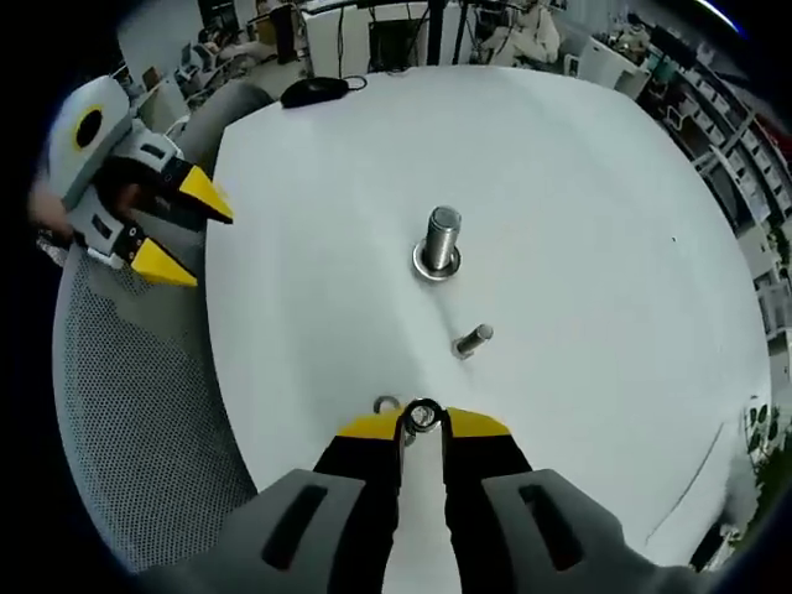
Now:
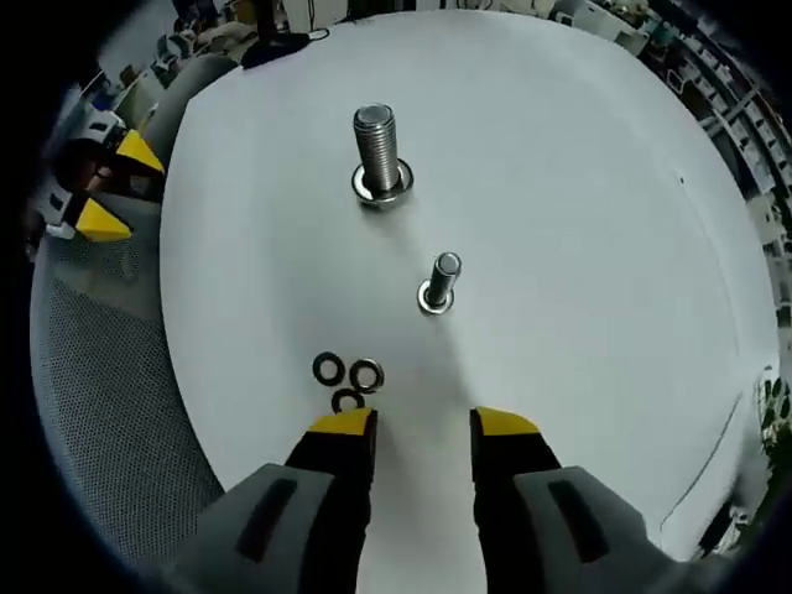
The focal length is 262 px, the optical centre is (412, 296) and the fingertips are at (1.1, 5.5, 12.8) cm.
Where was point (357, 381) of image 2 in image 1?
[411, 417]
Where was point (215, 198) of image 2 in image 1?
[267, 243]
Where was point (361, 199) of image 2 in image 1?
[417, 273]
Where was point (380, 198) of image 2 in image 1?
[433, 275]
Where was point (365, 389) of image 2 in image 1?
[417, 422]
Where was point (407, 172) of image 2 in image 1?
[457, 257]
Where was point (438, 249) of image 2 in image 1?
[477, 320]
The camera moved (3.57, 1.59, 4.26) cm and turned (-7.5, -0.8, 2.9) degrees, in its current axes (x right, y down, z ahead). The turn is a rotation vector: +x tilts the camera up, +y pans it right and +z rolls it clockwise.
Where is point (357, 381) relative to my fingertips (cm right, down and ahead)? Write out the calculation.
Match in image 1: (411, 417)
Lens distortion: small
Without the rotation = (411, 417) rotated by (7.5, 0.8, -2.9) degrees = (420, 377)
Shift in x = 420 - 357 = 63 px
Pixels from centre = 420 - 412 = 8 px
Depth = (focal length × move right - pixels from centre × move ahead) / shift = (262 × 3.57 - 8 × 4.26) / 63 = (935.34 - 34.08) / 63 = 901.26 / 63 = 14.3 cm
Right of the camera ≈ -3.2 cm
Down from the camera ≈ 4.9 cm
Offset = (right, down, depth) - fingertips = (-3.2, 4.9, 14.3) - (1.1, 5.5, 12.8) = (-4.3, -0.6, 1.5) cm
Would the fingertips close on that exact spot? no
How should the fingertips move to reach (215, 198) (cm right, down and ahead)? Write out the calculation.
Match in image 1: (267, 243)
Lens distortion: too large to triangulate
Depth by eye ≈ 16.5 cm
Right of the camera ≈ -16.8 cm
Down from the camera ≈ -8.4 cm
Offset = (right, down, depth) - fingertips = (-16.8, -8.4, 16.5) - (1.1, 5.5, 12.8) = (-17.9, -13.9, 3.7) cm
Would the fingertips close on that exact spot? no
